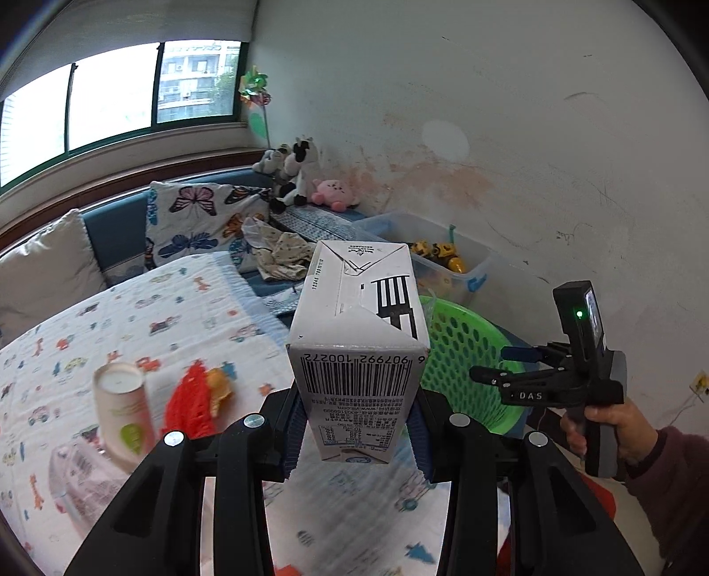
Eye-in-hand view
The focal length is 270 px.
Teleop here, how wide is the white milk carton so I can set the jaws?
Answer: 4.3 cm
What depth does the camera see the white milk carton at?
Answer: 7.8 cm
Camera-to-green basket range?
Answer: 45.2 cm
